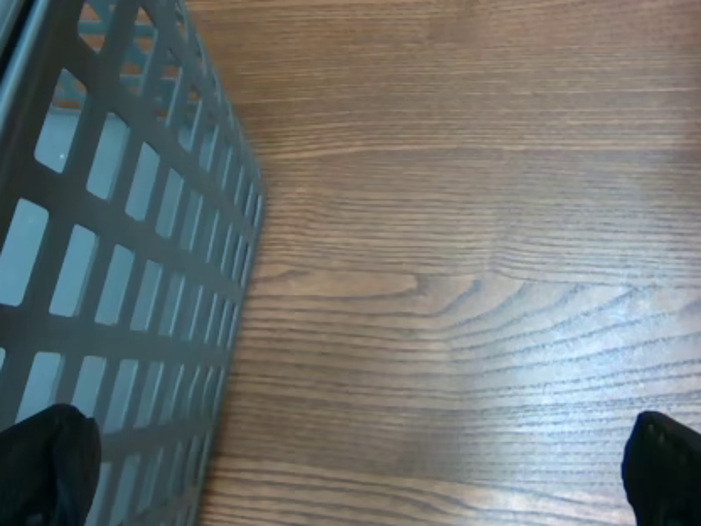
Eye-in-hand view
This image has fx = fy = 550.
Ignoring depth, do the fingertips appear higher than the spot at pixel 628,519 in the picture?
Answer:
Yes
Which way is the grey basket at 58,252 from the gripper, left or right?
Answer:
Left
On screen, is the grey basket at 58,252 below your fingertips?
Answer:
No
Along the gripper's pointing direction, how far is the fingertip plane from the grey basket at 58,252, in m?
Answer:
0.057m
